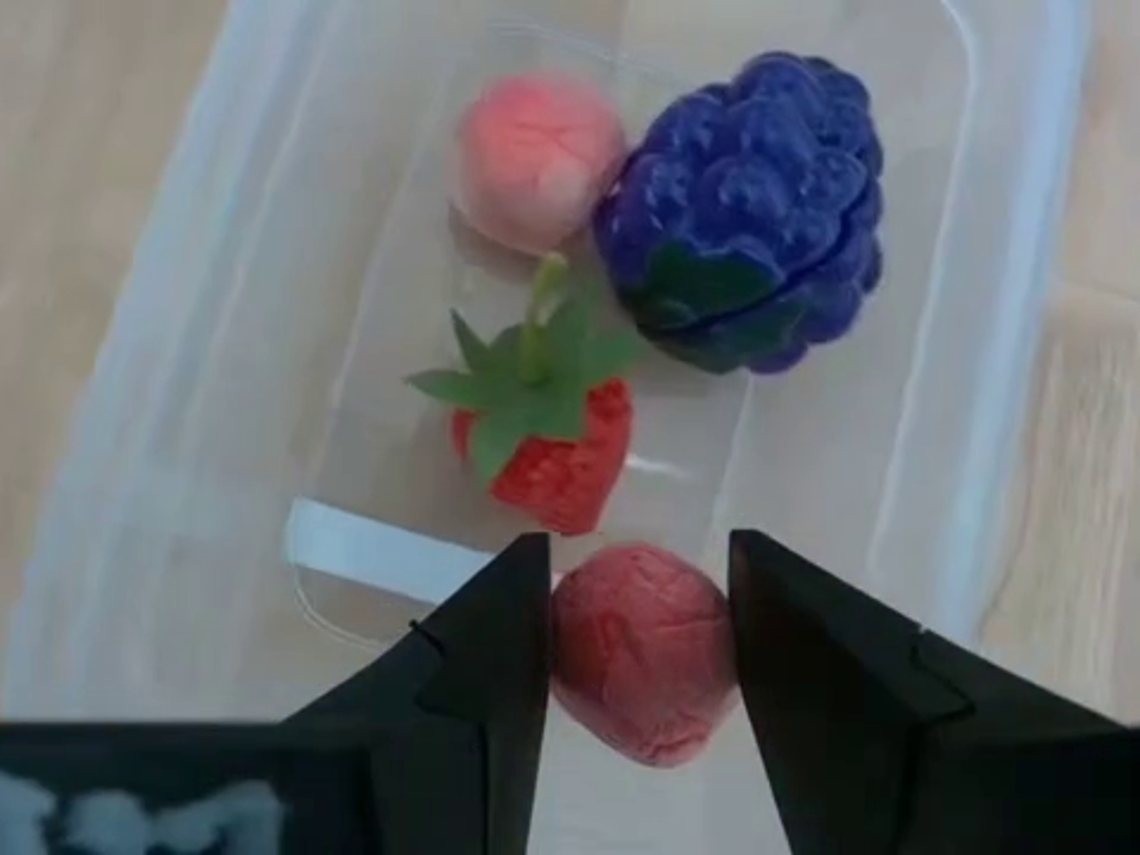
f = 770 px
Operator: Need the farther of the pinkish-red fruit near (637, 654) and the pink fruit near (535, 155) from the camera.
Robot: pink fruit
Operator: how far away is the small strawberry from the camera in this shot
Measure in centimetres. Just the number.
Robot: 12.4
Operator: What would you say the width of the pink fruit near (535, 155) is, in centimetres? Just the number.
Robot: 2.8
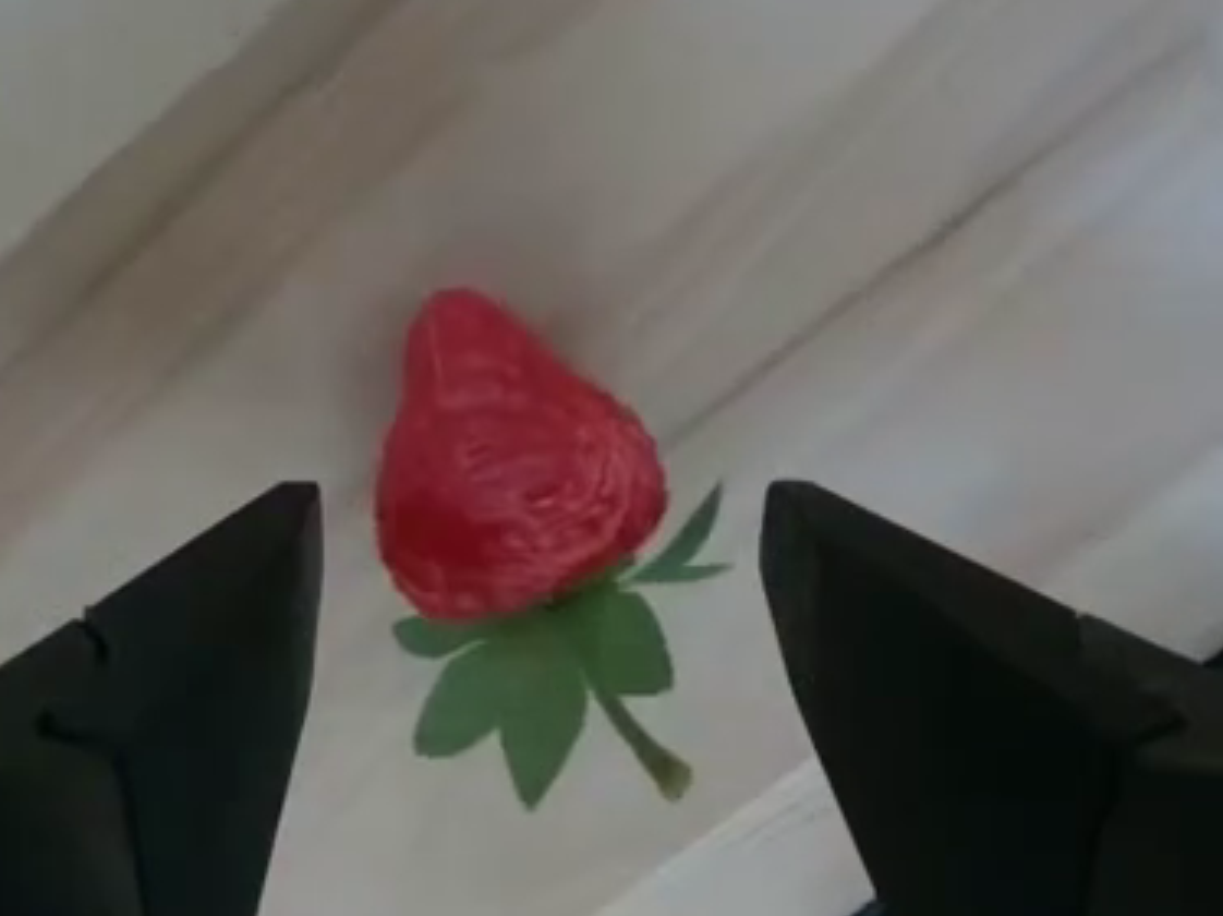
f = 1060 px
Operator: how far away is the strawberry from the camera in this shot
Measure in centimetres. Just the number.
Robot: 10.5
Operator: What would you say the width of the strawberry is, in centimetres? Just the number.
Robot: 2.7
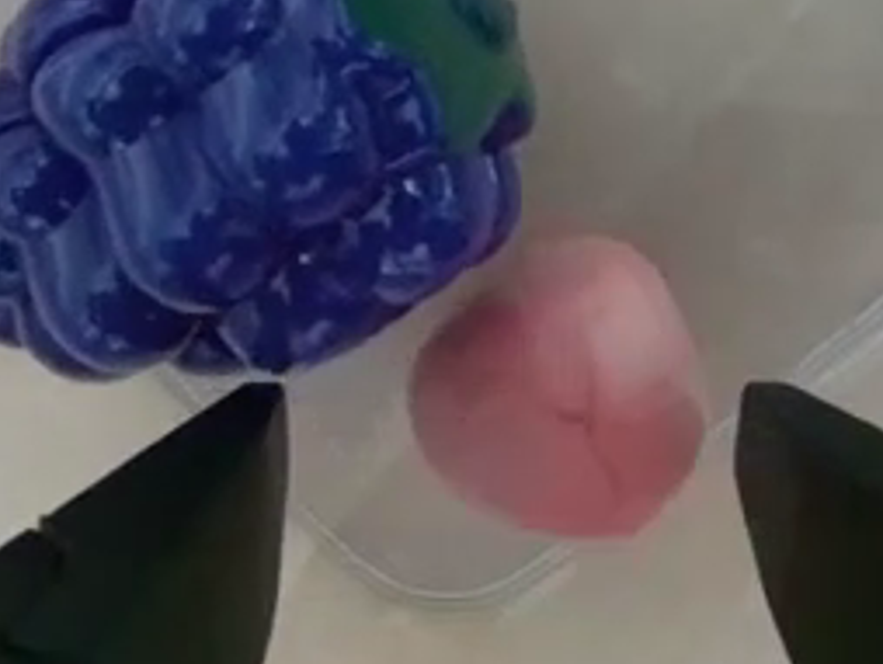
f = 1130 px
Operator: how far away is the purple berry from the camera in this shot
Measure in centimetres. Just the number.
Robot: 9.0
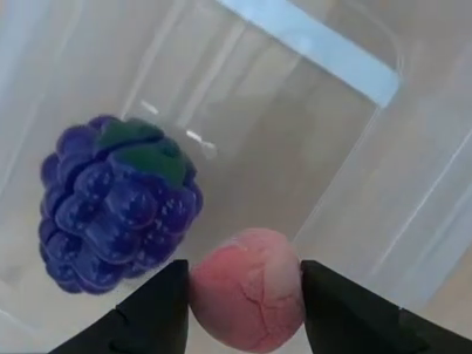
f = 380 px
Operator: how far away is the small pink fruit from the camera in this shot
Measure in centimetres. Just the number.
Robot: 8.9
